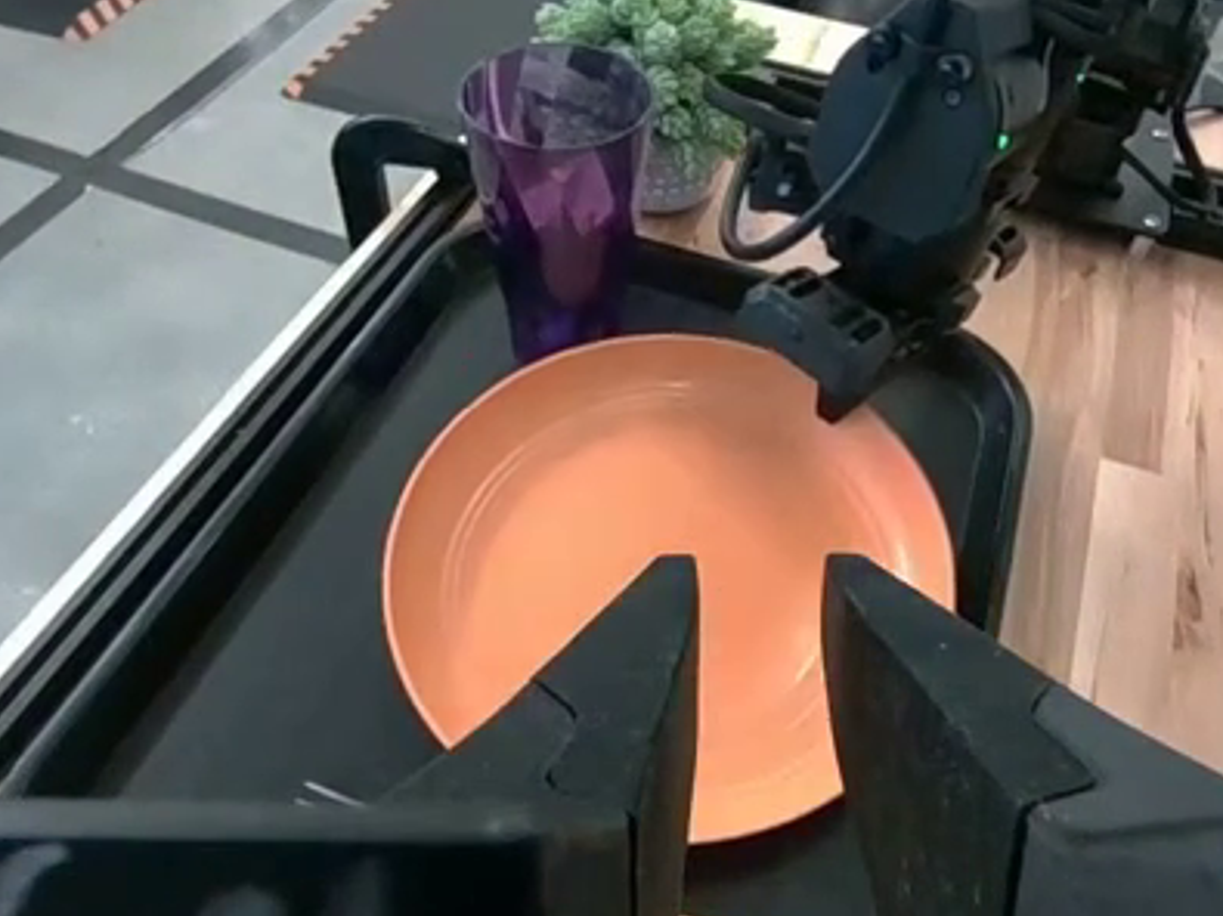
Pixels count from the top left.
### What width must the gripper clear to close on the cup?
That'd be about 7.5 centimetres.

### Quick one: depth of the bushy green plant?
It's about 56.2 centimetres away.

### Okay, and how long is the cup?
Around 15.1 centimetres, longest side.

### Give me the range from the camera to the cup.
Around 50.2 centimetres.

